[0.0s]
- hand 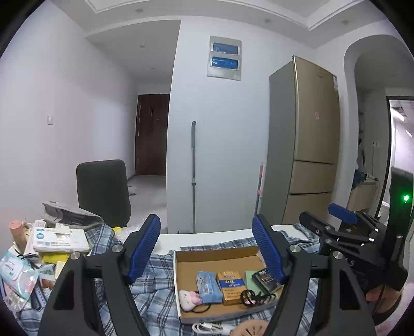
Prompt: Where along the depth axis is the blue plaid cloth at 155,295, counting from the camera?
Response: It's 241 mm away.

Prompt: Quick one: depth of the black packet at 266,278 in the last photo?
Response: It's about 280 mm away.

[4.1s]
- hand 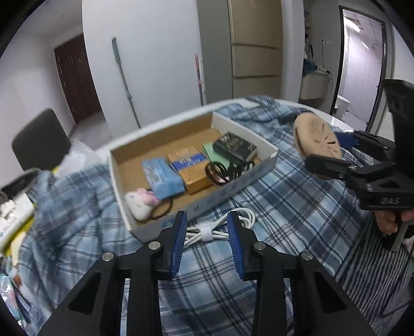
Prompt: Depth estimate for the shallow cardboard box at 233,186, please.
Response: Roughly 204 mm from the viewpoint.

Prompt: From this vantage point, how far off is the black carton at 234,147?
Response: Looks like 259 mm.

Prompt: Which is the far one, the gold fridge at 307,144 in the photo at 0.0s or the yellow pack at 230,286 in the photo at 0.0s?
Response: Probably the gold fridge.

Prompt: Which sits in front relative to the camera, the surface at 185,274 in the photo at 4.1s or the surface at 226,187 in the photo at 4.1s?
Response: The surface at 185,274 in the photo at 4.1s, I think.

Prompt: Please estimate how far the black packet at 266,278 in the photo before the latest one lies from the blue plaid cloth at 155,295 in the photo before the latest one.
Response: Roughly 241 mm in a straight line.

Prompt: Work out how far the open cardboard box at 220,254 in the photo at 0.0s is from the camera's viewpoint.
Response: About 373 mm from the camera.

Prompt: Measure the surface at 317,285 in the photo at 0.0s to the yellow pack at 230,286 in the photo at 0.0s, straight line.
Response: 234 mm or so.

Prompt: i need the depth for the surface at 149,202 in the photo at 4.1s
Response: The depth is 197 mm.

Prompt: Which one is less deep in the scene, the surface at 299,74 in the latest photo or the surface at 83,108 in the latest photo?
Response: That's the surface at 299,74 in the latest photo.

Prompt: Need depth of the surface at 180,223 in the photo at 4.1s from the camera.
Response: That's 95 mm.

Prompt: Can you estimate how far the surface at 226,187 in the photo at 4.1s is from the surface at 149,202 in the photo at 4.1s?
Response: I'd say 101 mm.

